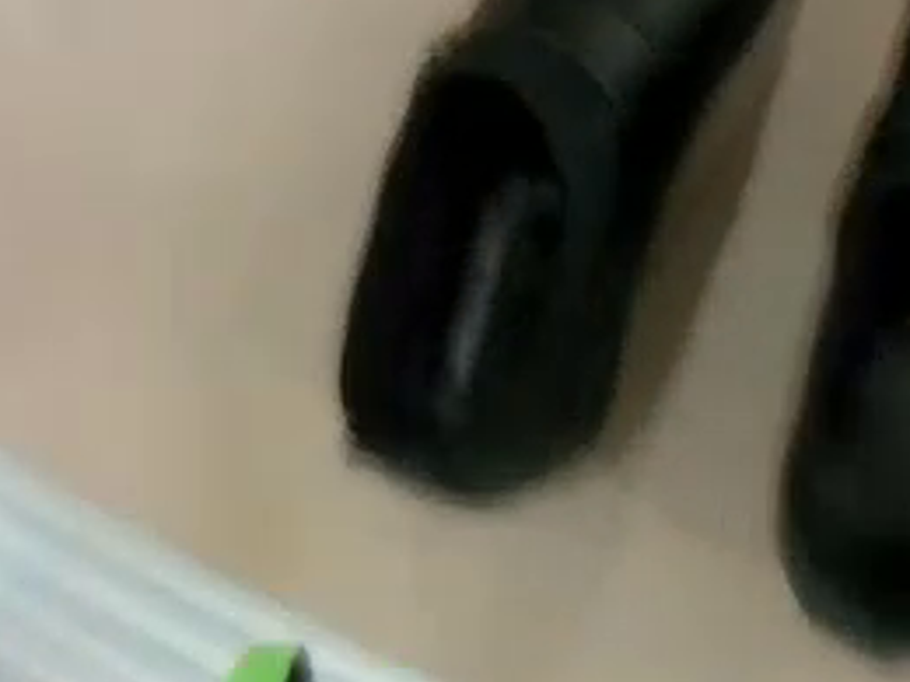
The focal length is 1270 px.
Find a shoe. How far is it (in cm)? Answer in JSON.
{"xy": [551, 117], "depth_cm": 31.9}
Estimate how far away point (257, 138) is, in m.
0.453
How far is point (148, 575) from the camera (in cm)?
61.4
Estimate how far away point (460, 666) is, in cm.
41.9
